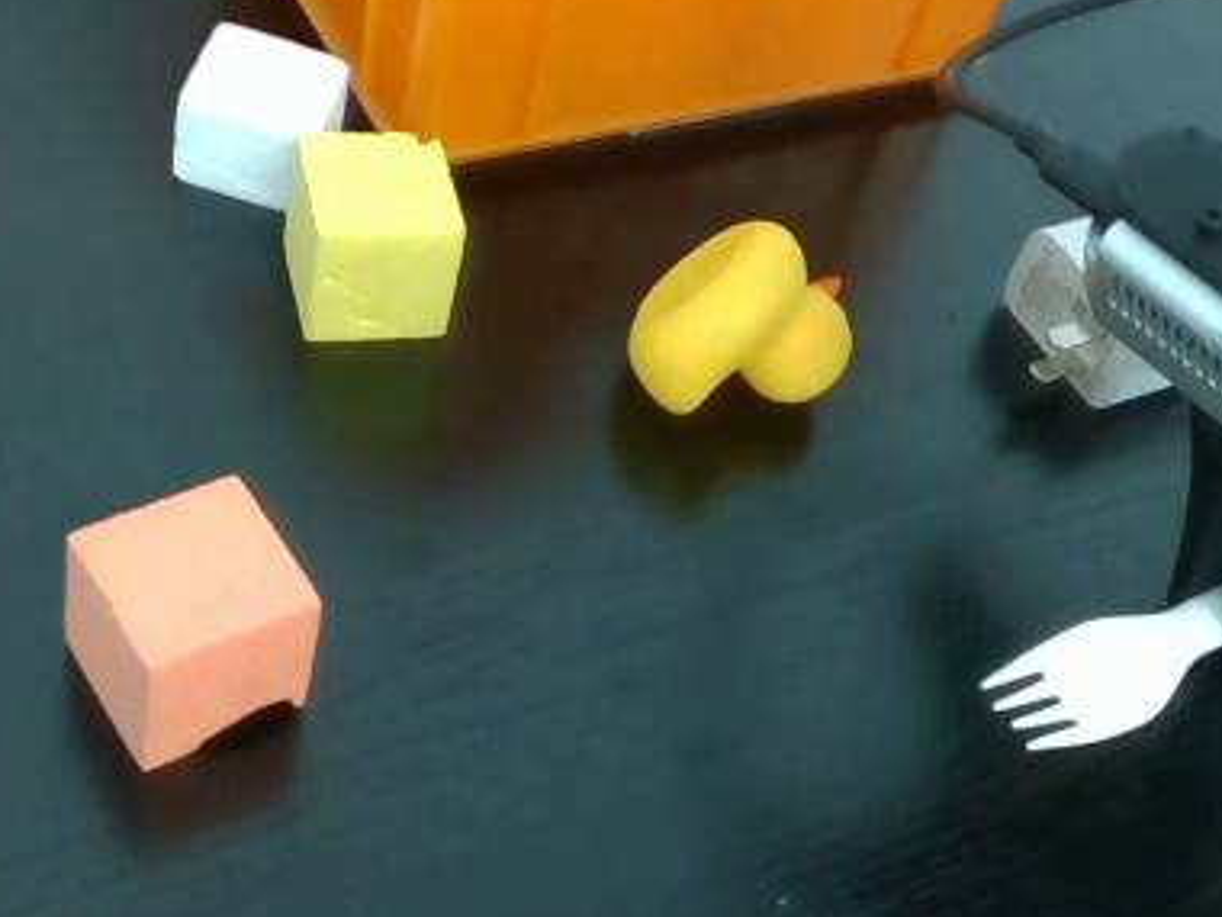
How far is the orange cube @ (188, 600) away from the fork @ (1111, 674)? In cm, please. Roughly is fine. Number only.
21
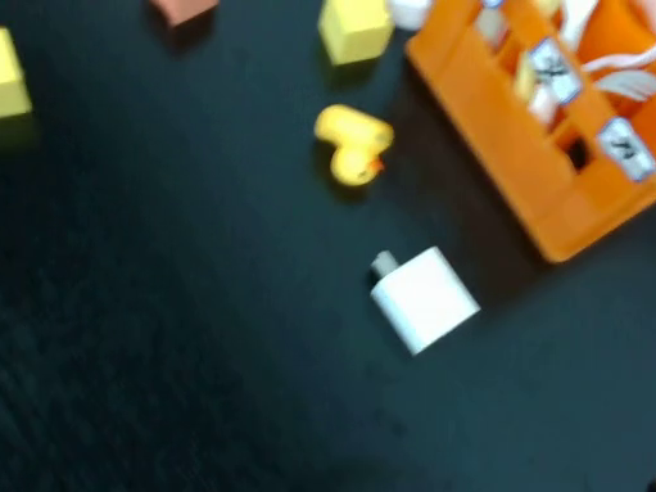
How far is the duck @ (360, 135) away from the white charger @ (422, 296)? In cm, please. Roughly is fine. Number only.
11
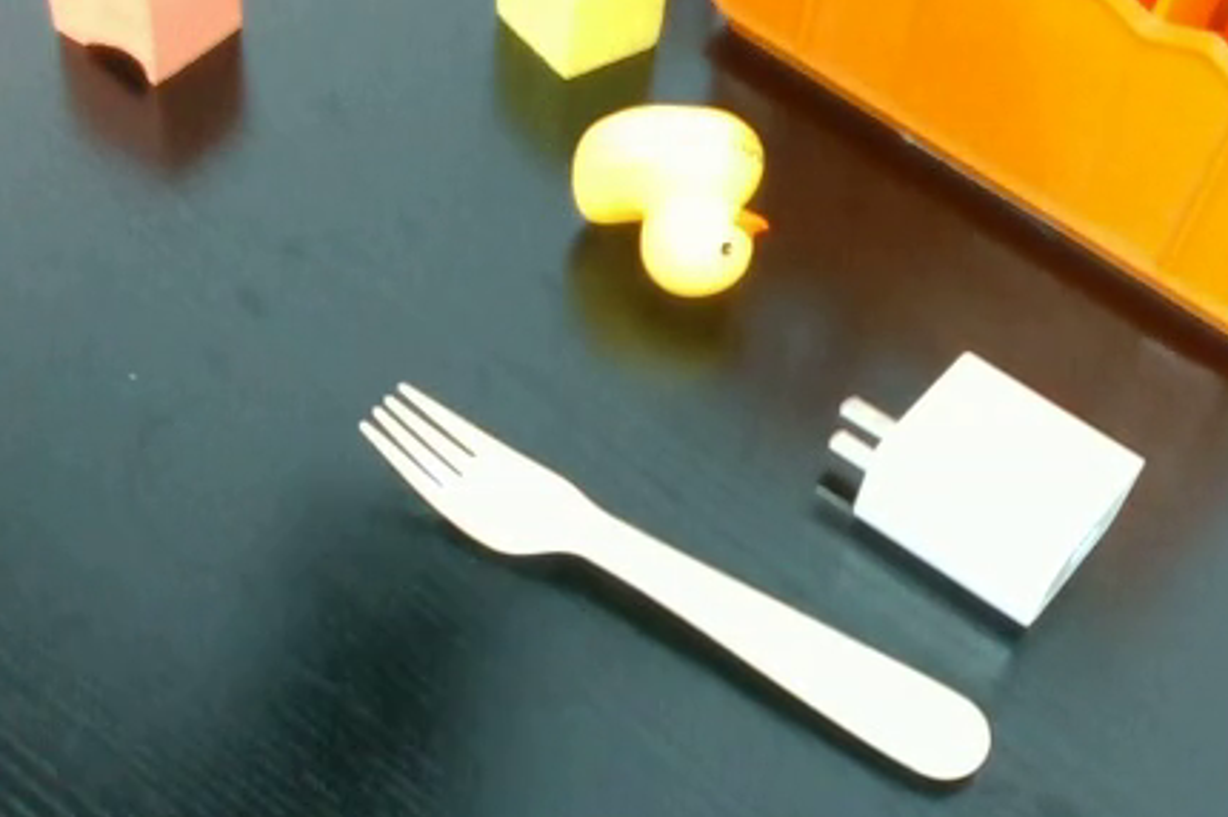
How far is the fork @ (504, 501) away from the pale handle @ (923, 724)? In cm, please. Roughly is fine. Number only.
11
